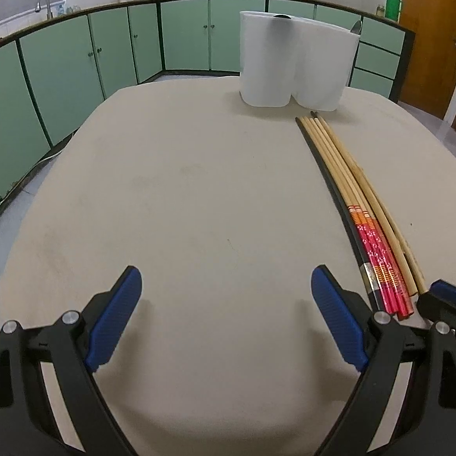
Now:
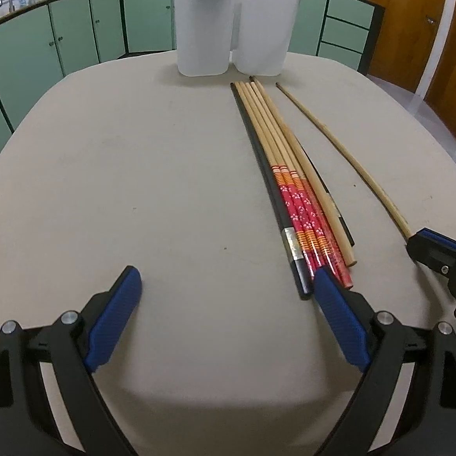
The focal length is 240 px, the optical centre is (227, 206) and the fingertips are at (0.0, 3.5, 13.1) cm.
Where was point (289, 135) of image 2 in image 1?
[359, 176]
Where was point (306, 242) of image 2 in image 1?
[380, 275]
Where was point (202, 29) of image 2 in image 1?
[272, 62]
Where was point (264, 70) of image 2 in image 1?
[323, 105]
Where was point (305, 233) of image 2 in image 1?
[379, 267]
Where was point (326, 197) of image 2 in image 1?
[392, 235]
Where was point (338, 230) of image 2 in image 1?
[403, 265]
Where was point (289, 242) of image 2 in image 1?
[368, 275]
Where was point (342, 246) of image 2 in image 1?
[406, 279]
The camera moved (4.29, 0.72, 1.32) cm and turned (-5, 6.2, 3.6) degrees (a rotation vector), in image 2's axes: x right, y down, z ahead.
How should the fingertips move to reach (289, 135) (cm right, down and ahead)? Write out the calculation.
Match in image 1: (359, 176)
Lens distortion: too large to triangulate
Depth ≈ 18.2 cm
Right of the camera ≈ 5.0 cm
Down from the camera ≈ -5.7 cm
From the fingertips = (right, down, depth) − fingertips = (5.0, -5.7, 18.2) − (0.0, 3.5, 13.1) = (5.0, -9.2, 5.1) cm
If I closed now, would that point be between the fingertips? no
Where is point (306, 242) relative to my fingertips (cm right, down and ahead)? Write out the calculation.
Match in image 1: (380, 275)
Lens distortion: too large to triangulate
Depth ≈ 12.8 cm
Right of the camera ≈ 4.4 cm
Down from the camera ≈ 2.0 cm
From the fingertips = (right, down, depth) − fingertips = (4.4, 2.0, 12.8) − (0.0, 3.5, 13.1) = (4.4, -1.5, -0.3) cm
If I closed now, would that point be between the fingertips? maybe
